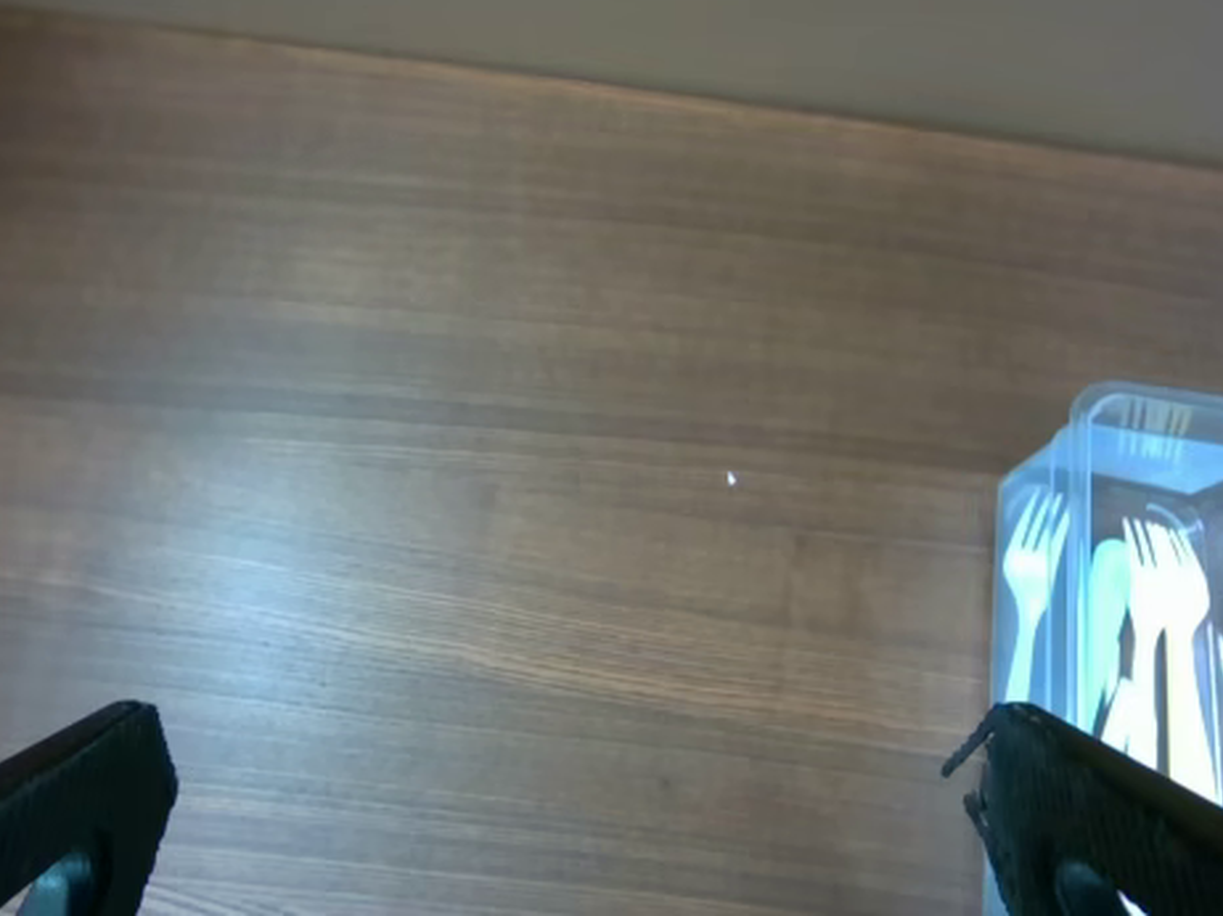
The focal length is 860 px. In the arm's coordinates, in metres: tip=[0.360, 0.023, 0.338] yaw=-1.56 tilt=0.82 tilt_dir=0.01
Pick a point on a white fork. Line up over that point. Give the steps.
White fork: pixel (1041, 528)
Going straight down, the gripper lands at: (580, 759)
Error right in the picture ≈ 0.250 m
Error up in the picture ≈ 0.119 m
Picture right, in the arm's axes = (cos(yaw), sin(yaw)) = (cos(-1.56), sin(-1.56)) = (0.011, -1.000)
Picture up, in the arm's axes = (-sin(yaw), cos(yaw)) = (1.000, 0.011)
Move = error right · picture right + error up · picture up = 0.250 · (0.011, -1.000) + 0.119 · (1.000, 0.011) = (0.122, -0.249) m
Goal = tip + move = (0.360, 0.023) + (0.122, -0.249) = (0.482, -0.226) m
Distance to move = √(0.122² + (-0.249)²) = 0.277 m
Lined up before moving (within 0.02 m)? 0.277 ≥ 0.02, so no
